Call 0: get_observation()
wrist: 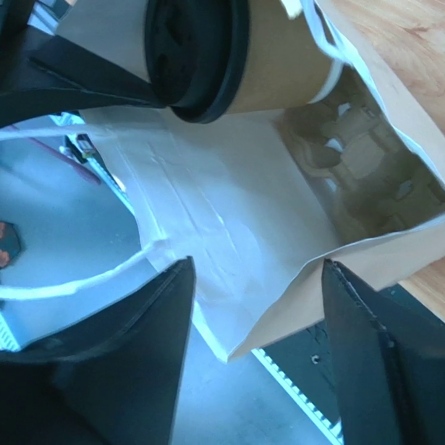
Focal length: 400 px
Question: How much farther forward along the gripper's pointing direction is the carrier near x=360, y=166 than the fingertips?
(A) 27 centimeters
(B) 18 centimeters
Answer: (B) 18 centimeters

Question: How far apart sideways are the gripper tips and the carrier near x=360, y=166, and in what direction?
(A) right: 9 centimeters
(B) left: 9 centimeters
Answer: (A) right: 9 centimeters

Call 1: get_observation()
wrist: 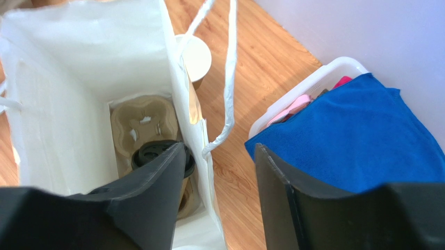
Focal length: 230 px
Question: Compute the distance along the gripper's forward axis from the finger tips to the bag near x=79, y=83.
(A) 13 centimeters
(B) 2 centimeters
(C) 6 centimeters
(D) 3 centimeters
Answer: (A) 13 centimeters

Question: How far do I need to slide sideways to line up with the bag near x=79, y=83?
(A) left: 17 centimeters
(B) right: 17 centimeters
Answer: (A) left: 17 centimeters

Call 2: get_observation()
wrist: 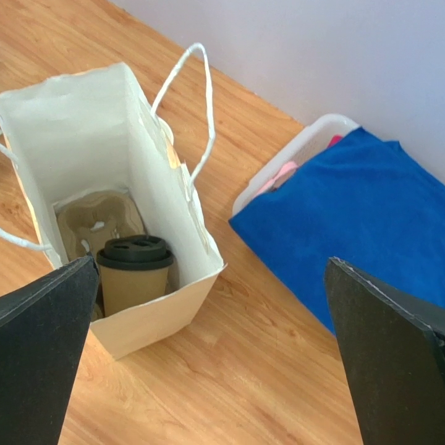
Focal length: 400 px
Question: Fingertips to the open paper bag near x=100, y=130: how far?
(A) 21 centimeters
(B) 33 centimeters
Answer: (B) 33 centimeters

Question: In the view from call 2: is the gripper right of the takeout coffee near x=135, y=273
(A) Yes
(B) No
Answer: (A) Yes

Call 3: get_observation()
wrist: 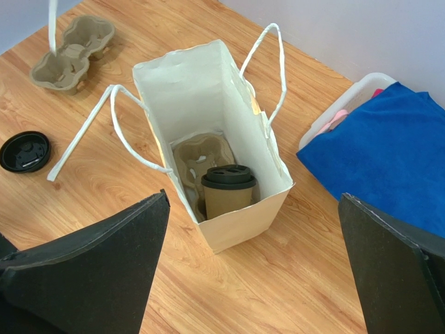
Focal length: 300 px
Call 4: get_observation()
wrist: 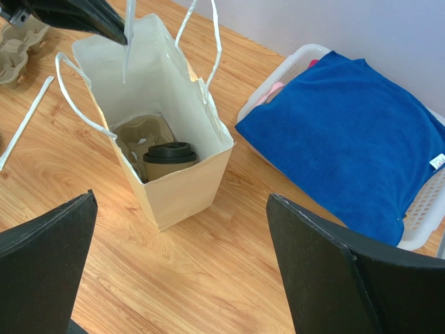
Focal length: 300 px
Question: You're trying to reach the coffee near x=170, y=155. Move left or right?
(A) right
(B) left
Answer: (B) left

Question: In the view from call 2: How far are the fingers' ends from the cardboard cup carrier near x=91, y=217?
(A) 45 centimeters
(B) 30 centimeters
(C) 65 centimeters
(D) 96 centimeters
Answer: (A) 45 centimeters

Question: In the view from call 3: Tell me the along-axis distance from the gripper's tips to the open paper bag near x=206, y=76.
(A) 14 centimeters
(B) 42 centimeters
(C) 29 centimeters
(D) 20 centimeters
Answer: (C) 29 centimeters

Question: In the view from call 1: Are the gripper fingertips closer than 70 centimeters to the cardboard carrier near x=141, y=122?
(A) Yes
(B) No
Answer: (A) Yes

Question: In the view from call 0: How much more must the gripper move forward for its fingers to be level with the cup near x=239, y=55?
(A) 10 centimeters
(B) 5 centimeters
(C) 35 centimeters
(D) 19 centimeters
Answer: (A) 10 centimeters

